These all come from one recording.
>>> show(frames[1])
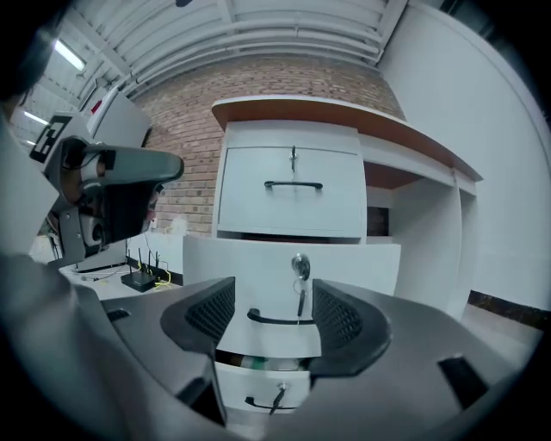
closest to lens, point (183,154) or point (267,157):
point (267,157)
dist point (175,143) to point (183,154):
20 centimetres
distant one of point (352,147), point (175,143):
point (175,143)
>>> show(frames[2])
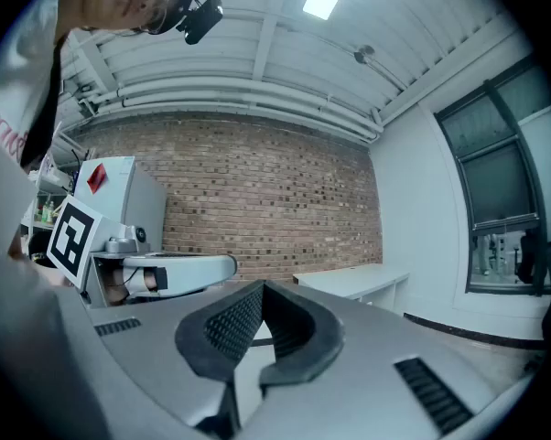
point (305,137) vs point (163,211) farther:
point (305,137)
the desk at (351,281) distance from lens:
110 centimetres
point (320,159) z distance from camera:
159 centimetres
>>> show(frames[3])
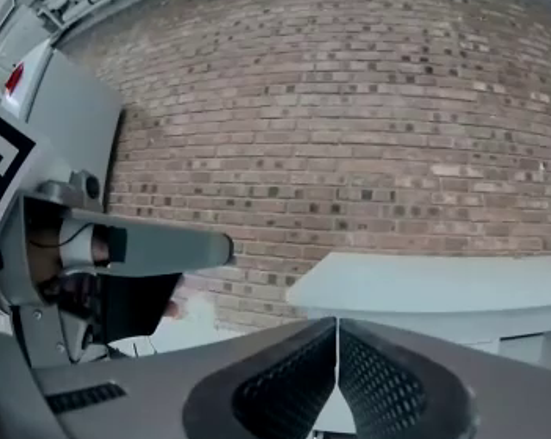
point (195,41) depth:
119 centimetres
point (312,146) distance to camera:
93 centimetres
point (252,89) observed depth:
104 centimetres
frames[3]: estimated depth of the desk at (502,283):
37 centimetres
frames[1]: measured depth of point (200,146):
87 centimetres
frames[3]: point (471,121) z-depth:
70 centimetres
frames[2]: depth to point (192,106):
117 centimetres
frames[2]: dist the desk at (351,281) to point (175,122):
248 centimetres
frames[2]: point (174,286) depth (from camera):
10 centimetres
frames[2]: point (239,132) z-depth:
134 centimetres
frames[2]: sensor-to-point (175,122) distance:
115 centimetres
